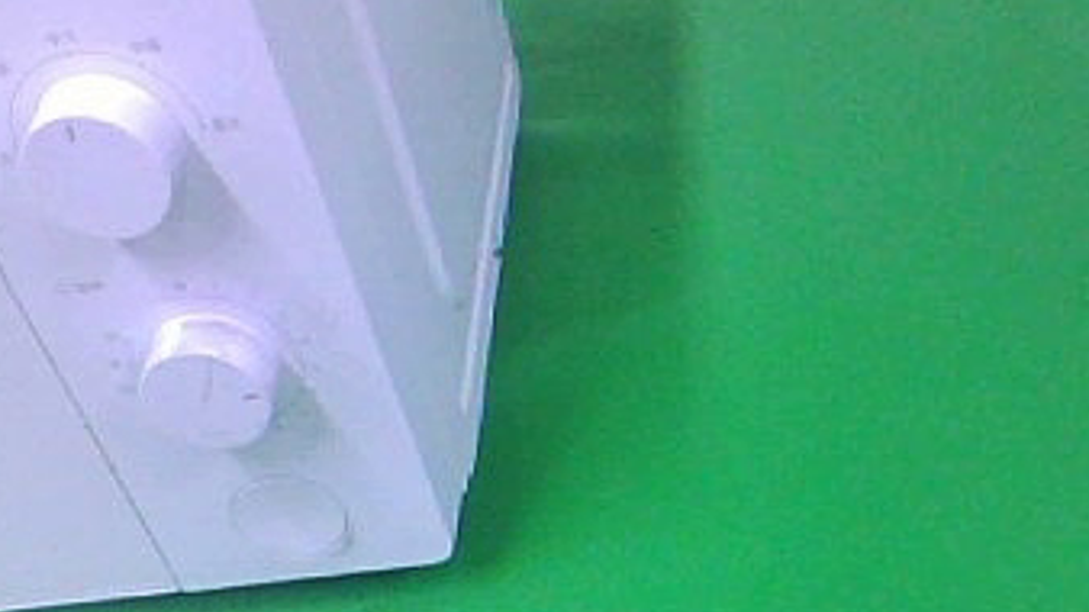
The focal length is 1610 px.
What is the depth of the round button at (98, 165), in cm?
39.2
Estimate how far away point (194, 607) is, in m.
0.53
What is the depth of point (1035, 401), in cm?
53.7
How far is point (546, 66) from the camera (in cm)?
73.1
